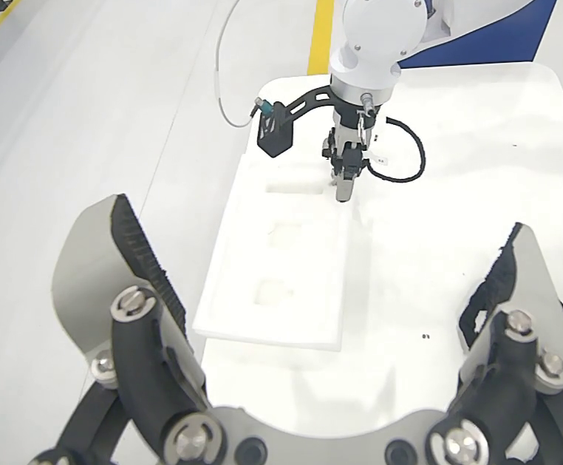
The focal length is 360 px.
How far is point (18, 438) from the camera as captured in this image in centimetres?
117.6

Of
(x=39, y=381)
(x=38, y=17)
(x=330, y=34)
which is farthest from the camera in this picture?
(x=38, y=17)

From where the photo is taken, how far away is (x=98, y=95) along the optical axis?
1897mm

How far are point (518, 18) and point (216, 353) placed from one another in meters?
0.805

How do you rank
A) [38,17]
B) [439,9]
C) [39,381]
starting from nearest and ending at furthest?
[439,9]
[39,381]
[38,17]

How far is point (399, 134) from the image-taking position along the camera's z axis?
0.614 meters

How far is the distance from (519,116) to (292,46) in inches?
55.83

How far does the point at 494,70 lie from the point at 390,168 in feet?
1.036

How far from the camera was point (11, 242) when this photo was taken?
1.563 metres

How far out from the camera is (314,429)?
17.50 inches

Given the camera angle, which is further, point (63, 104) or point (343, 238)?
point (63, 104)

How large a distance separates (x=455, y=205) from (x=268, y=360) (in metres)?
0.362

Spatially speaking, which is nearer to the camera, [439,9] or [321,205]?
[439,9]

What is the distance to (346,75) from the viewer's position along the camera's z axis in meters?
0.353

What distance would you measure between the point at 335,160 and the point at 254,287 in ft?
0.697

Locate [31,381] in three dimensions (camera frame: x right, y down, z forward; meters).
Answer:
(-0.817, 0.484, 1.251)

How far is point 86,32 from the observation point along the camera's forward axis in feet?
7.362

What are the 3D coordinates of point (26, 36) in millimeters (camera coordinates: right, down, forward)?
(-1732, -1320, 2427)

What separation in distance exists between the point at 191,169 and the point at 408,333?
4.044 ft

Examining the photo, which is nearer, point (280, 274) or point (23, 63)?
point (280, 274)

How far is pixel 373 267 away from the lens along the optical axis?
51.8 centimetres

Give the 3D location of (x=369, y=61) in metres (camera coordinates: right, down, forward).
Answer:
(0.085, -0.166, 0.325)

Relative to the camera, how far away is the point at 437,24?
12.45 inches
